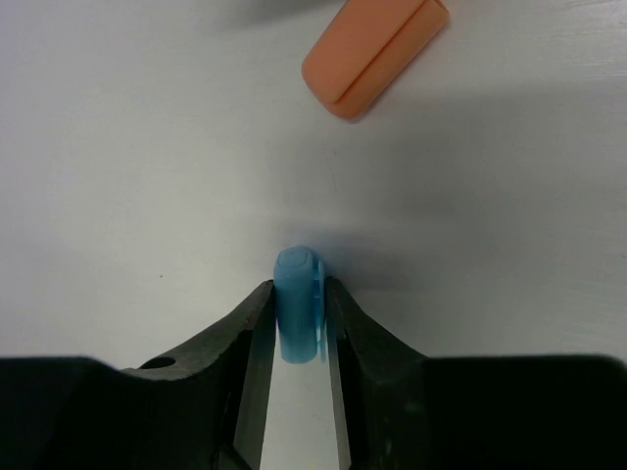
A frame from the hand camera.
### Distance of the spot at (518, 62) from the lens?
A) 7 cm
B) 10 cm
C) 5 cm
B)

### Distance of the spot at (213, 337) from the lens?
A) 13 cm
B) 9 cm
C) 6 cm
B)

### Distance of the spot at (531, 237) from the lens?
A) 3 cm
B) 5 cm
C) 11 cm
C)

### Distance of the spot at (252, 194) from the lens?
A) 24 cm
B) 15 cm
B)

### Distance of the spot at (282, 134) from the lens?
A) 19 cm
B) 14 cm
B)

